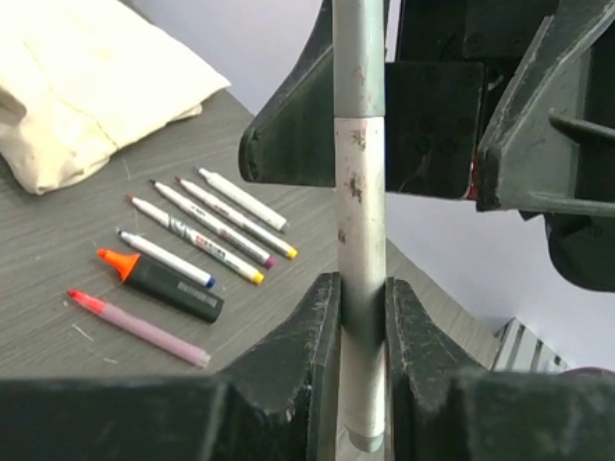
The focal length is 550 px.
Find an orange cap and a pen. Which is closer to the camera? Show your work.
Orange cap: pixel (123, 261), depth ≈ 40.0 cm
Pen: pixel (191, 236), depth ≈ 47.0 cm
Compare the depths: 40.0 < 47.0
Closer to the camera: orange cap
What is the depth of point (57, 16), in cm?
51.7
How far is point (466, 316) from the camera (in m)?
0.650
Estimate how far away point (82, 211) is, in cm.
42.9
